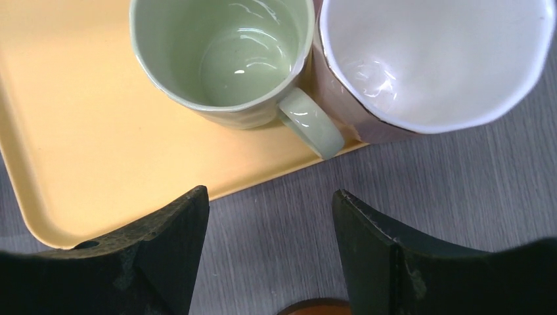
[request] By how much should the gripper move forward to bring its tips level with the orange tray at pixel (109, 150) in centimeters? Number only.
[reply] 6.8
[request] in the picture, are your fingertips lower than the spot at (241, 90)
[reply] yes
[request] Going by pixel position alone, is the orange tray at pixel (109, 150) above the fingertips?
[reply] yes
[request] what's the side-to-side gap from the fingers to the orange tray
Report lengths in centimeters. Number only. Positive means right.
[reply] -12.8
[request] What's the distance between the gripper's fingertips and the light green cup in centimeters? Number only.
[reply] 13.1
